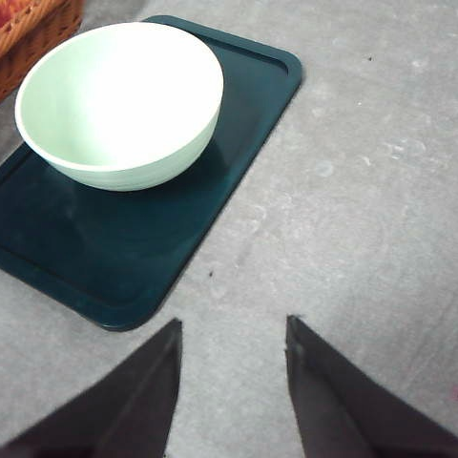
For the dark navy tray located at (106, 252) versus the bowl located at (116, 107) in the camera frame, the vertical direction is down.
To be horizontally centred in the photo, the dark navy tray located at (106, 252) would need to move right.
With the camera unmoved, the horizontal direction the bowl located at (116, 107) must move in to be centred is right.
